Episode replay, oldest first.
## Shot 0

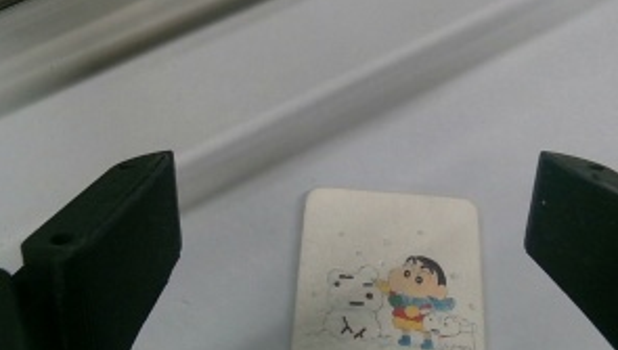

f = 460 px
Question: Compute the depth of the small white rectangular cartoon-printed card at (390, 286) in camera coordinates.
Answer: 14.3 cm

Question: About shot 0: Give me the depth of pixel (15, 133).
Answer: 17.1 cm

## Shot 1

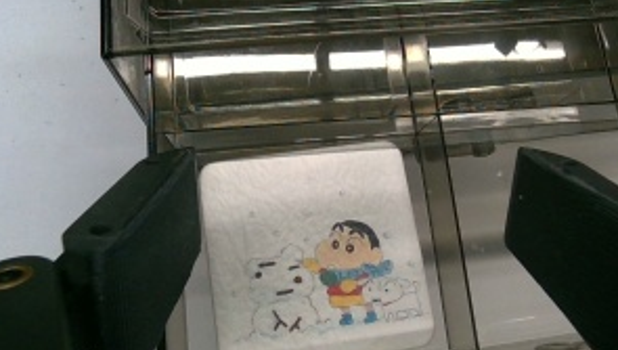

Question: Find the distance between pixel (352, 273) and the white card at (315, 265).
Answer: 1.0 cm

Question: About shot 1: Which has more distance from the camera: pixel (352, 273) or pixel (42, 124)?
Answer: Pixel (42, 124)

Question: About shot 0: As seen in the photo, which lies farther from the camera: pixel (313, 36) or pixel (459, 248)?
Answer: Pixel (313, 36)

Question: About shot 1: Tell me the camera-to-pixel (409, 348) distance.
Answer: 12.0 cm

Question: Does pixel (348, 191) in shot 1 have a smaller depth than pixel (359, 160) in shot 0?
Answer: Yes

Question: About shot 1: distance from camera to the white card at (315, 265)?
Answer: 12.0 cm

